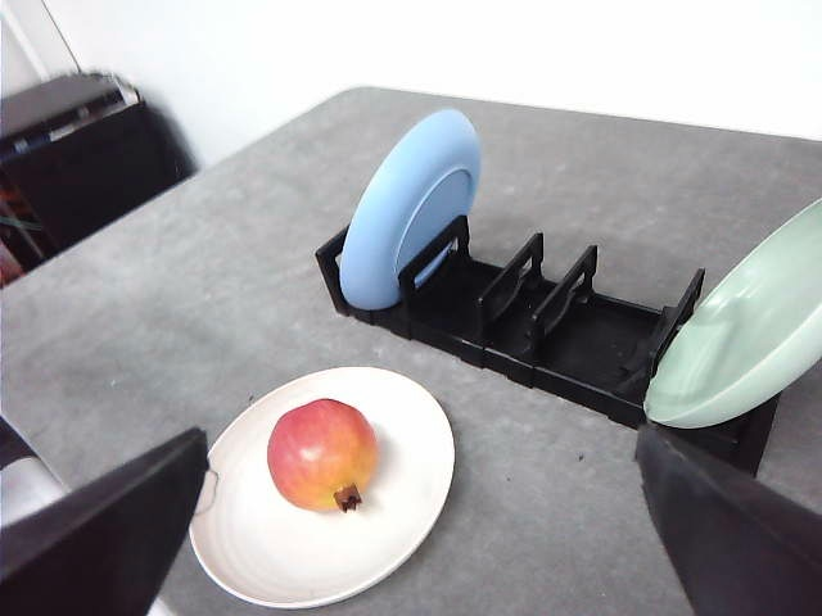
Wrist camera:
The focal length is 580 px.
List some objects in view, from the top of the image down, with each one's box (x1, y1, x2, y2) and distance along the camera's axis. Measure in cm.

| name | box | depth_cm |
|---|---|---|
| blue plate | [340, 109, 480, 309] | 46.8 |
| light green plate | [645, 199, 822, 429] | 42.6 |
| black dish rack | [316, 216, 778, 475] | 51.0 |

